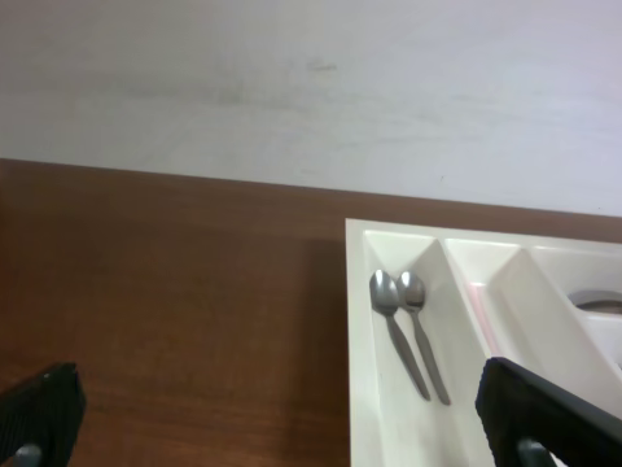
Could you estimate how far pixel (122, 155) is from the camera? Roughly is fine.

It's 63 centimeters away.

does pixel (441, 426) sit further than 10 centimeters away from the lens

Yep

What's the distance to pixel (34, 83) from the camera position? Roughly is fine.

Maybe 58 centimeters.

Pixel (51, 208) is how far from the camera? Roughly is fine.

About 52 centimeters from the camera.

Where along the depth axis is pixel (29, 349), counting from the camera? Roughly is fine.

Roughly 31 centimeters.

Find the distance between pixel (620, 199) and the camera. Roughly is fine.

Around 61 centimeters.

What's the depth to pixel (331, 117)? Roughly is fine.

Looks like 58 centimeters.

